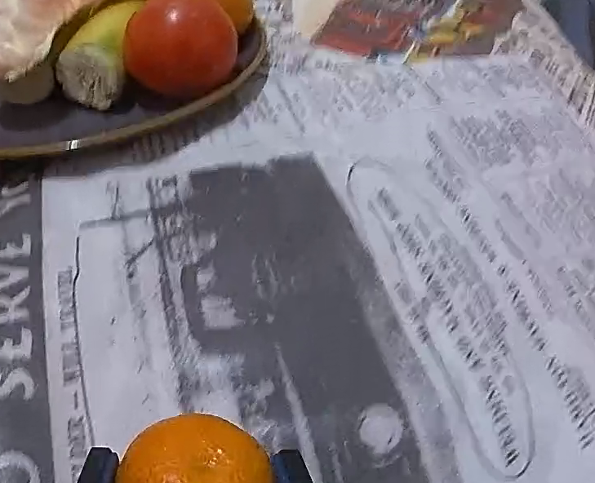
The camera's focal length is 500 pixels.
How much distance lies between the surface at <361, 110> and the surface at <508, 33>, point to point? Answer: 6.8 inches
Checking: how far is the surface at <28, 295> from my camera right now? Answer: 5.8 inches
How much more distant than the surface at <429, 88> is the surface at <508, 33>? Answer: 2.6 inches
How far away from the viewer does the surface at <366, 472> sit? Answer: 5.0 inches
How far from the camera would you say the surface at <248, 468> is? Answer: 4.0 inches
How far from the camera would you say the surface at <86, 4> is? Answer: 8.3 inches
